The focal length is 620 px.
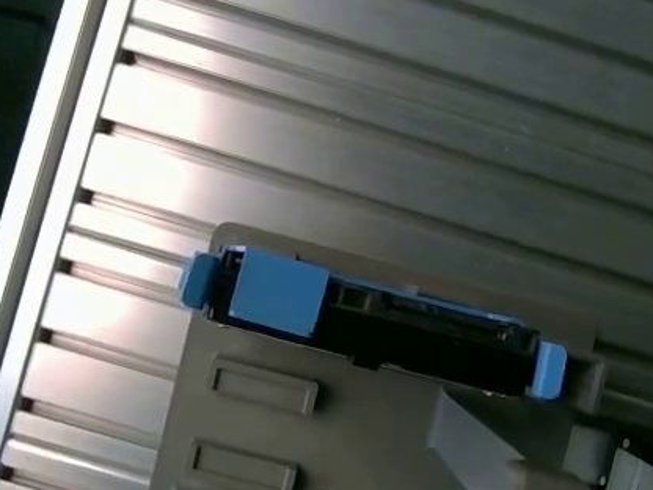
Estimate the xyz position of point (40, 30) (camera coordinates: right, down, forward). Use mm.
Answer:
(-544, -406, 1185)

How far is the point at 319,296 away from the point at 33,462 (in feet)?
0.80

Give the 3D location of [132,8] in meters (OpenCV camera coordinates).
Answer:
(-0.107, -0.130, 0.346)

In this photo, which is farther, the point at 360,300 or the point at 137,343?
the point at 137,343

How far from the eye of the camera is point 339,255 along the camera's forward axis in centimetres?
34.1

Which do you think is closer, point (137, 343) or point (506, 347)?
point (506, 347)

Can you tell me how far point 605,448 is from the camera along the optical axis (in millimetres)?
345

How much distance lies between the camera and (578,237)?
1.147 ft

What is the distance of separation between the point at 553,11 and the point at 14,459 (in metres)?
0.39

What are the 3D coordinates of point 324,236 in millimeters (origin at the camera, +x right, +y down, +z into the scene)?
(-1, -4, 344)

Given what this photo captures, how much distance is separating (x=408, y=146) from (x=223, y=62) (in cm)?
11.2

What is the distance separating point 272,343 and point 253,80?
0.473 ft

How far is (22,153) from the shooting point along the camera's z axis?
33.8cm

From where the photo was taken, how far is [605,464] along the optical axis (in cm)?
34.4

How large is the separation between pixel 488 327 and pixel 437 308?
1.7 centimetres

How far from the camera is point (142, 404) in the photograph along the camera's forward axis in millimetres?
337

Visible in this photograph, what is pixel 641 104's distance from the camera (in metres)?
0.35

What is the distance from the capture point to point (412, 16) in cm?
35.1

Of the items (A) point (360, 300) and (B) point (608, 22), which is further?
(B) point (608, 22)

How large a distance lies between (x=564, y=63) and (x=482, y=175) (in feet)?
0.26

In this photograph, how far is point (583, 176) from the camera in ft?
1.15
